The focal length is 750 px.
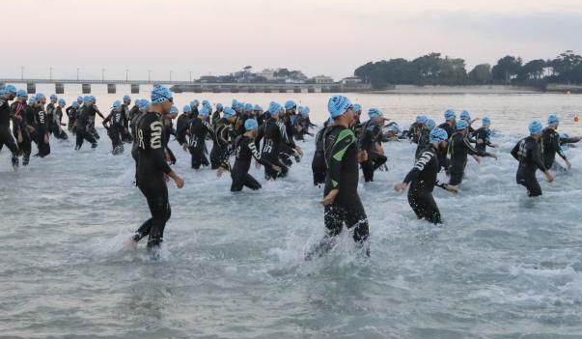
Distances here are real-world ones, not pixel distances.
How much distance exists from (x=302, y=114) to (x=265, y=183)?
8.71 metres

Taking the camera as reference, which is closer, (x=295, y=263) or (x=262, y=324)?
(x=262, y=324)

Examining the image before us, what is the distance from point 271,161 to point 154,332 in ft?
30.5

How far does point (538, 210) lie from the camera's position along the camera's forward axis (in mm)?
13247

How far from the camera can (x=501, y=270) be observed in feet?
28.3

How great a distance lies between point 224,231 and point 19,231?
2.75 meters

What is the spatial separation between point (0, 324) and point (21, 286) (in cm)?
118

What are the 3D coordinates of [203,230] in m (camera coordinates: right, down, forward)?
(-1.23, 0.85, 10.49)

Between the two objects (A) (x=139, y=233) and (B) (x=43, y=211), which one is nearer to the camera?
(A) (x=139, y=233)

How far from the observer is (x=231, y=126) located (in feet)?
58.6

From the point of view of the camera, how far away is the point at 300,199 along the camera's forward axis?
13883mm

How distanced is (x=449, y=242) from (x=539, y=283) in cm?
214

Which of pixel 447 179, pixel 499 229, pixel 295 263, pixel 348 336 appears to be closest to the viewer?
pixel 348 336

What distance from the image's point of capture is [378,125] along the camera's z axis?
658 inches

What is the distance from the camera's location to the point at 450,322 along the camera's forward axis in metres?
6.64

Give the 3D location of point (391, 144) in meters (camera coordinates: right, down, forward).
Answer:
(4.10, -1.04, 31.05)

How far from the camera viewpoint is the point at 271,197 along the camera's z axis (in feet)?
45.9

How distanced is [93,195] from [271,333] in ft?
27.7

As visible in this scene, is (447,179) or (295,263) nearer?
(295,263)

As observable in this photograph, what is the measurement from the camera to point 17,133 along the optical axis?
18100mm

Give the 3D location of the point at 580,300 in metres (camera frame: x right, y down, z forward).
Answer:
(2.74, 1.24, 7.38)

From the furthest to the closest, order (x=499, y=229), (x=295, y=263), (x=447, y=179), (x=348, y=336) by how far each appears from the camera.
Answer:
(x=447, y=179) > (x=499, y=229) > (x=295, y=263) > (x=348, y=336)

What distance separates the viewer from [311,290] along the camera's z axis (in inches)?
293
